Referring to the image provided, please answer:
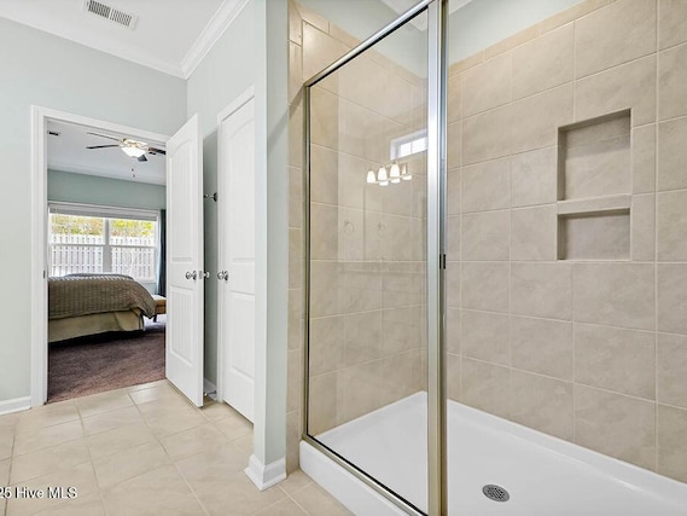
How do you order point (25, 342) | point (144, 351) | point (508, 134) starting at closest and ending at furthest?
point (508, 134) < point (25, 342) < point (144, 351)

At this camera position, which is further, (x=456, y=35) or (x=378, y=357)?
(x=456, y=35)

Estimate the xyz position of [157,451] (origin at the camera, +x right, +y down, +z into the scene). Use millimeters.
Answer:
(-958, 997, 1840)

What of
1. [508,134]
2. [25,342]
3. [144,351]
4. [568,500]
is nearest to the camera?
[568,500]

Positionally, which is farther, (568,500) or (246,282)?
(246,282)

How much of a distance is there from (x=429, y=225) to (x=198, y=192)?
70.9 inches

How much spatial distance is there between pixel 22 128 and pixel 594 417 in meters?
3.66

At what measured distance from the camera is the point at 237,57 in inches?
91.1

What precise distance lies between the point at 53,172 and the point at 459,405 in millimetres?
7185

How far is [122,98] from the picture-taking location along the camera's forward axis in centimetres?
271

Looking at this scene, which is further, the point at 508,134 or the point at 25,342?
the point at 25,342

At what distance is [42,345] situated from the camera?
239 centimetres

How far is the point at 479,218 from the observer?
2.03 meters

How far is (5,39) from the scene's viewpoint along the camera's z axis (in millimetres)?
2288

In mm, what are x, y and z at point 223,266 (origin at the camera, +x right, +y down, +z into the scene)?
(-814, 57, 2422)

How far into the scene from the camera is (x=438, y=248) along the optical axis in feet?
3.79

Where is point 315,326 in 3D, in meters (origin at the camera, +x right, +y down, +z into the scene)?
(-0.13, 0.33, 1.71)

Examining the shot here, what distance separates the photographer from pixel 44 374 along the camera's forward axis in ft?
7.89

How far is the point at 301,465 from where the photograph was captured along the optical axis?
1669 millimetres

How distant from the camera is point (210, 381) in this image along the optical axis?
264 cm

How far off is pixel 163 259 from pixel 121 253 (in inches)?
29.6

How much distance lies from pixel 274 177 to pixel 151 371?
96.3 inches

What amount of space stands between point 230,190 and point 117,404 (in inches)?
64.3
